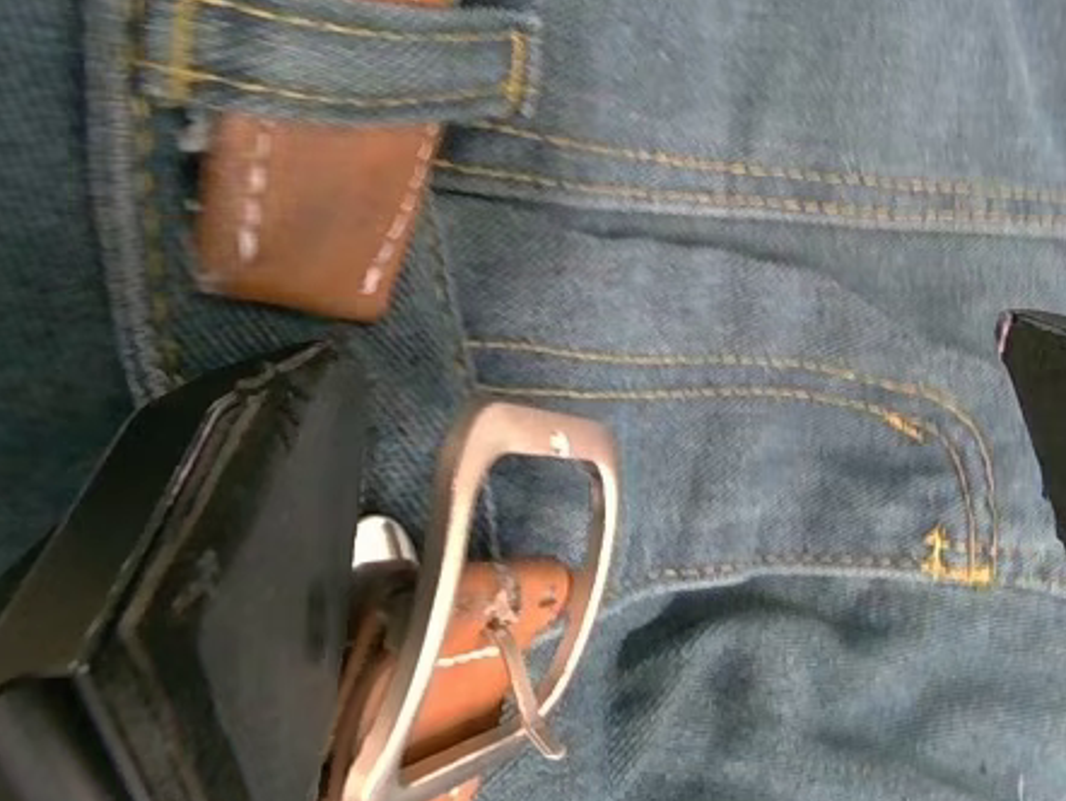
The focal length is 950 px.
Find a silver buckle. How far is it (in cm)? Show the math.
Position in the image: (384, 787)
Edges: (445, 792), (557, 414)
Size in pixels = sqrt((557 - 445)^2 + (792 - 414)^2) = 394 px
Actual size: about 4.0 cm
Depth = focal length * actual size / size in pixels = 950 * 4.0 / 394 = 9.6 cm
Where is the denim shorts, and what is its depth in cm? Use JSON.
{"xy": [845, 22], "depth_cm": 15.4}
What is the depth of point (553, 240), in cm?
12.2
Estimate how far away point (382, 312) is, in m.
0.11
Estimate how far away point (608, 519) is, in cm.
11.8
